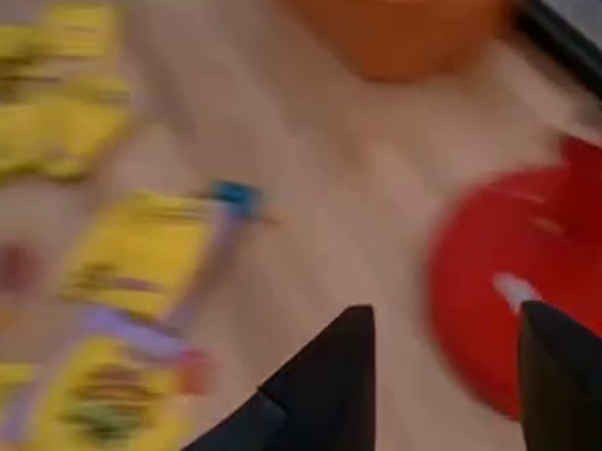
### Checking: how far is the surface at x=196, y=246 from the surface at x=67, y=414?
10.5 cm.

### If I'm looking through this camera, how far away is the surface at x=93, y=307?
35.8 cm.

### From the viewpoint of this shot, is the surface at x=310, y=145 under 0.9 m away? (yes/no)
Yes.

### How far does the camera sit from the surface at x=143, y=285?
36.0 cm.

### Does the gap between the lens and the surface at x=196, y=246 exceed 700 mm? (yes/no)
No.

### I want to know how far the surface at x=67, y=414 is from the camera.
32.2 cm.

